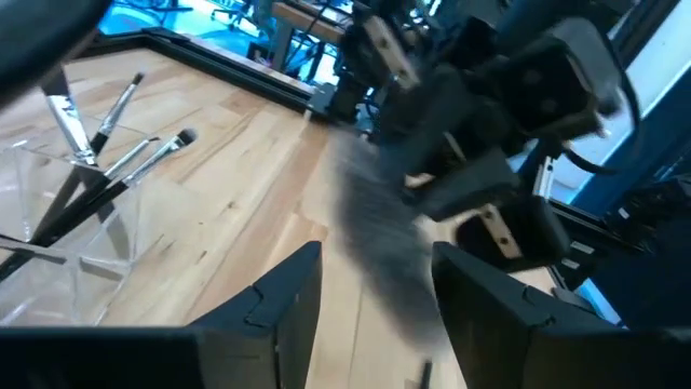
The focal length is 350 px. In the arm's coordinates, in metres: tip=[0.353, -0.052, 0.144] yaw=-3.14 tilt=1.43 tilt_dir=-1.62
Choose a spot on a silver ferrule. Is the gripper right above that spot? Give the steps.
Silver ferrule: at (61, 104)
Going straight down, the gripper lands: below the picture
Gap right in the picture ≈ -0.188 m
Gap up in the picture ≈ 0.135 m
Picture right, in the arm's axes = (cos(yaw), sin(yaw)) = (cos(-3.14), sin(-3.14)) = (-1.000, -0.002)
Picture up, in the arm's axes = (-sin(yaw), cos(yaw)) = (0.002, -1.000)
Move = gap right × picture right + gap up × picture up = -0.188 × (-1.000, -0.002) + 0.135 × (0.002, -1.000) = (0.188, -0.135) m
New position = tip + move = (0.353, -0.052) + (0.188, -0.135) = (0.541, -0.187) m
Length of the move = √(0.188² + (-0.135)²) = 0.231 m
Lined up (within 0.02 m)? 0.231 ≥ 0.02, so no
